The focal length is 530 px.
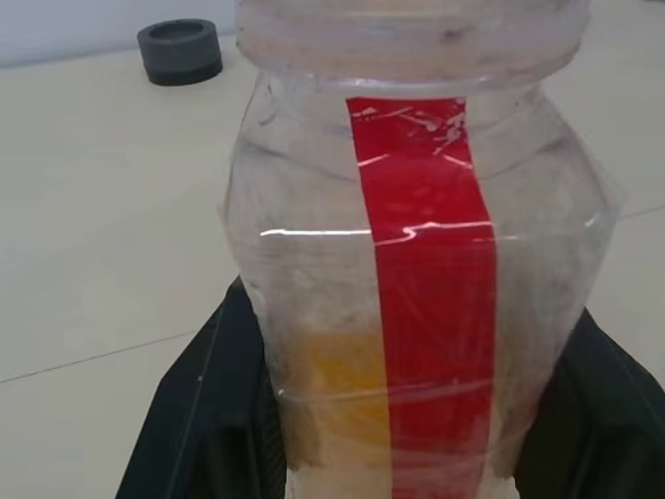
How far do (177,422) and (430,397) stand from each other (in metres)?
0.03

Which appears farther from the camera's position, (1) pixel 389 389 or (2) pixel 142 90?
(2) pixel 142 90

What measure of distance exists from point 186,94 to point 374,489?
0.39 meters

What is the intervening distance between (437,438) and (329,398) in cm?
1.4

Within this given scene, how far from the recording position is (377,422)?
0.07 m

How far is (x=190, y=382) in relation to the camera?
64 millimetres

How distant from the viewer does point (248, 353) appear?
0.07 meters

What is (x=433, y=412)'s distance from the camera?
6.3 centimetres

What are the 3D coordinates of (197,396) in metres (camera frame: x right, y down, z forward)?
(-0.016, 0.017, 0.062)

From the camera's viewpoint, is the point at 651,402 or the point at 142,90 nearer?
the point at 651,402

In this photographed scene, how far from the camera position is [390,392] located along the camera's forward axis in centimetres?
6.3

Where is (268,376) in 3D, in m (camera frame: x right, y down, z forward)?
(-0.008, 0.016, 0.066)

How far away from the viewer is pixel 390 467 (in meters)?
0.07

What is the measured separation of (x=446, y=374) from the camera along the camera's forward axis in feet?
0.20

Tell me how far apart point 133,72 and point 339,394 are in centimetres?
46.9

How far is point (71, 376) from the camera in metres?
0.20

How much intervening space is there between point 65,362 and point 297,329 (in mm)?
174

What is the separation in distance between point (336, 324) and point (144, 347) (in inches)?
6.51

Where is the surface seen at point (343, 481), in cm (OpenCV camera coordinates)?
(0.1, 3.0, 7.0)

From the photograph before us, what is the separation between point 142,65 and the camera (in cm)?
47.0
